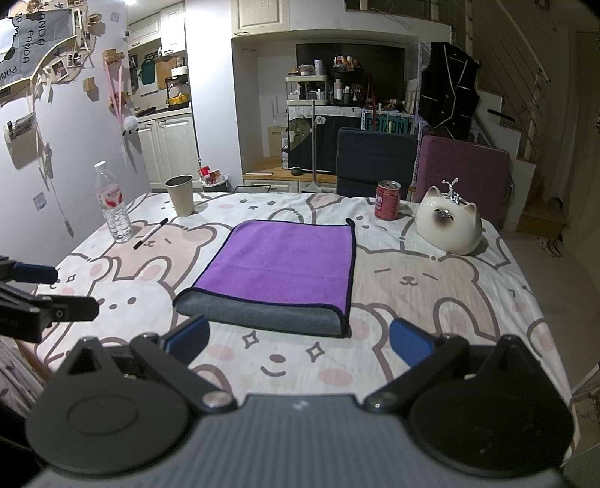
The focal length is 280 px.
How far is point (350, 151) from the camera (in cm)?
125.2
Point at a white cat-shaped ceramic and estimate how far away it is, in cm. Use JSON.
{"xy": [449, 222], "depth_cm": 54.8}
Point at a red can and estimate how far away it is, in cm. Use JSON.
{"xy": [388, 190], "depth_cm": 64.9}
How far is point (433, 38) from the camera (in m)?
1.354
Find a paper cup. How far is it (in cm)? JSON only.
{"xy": [180, 187], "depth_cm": 68.4}
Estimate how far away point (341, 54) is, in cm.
191.9
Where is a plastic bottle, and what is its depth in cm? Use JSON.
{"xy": [113, 207], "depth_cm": 58.3}
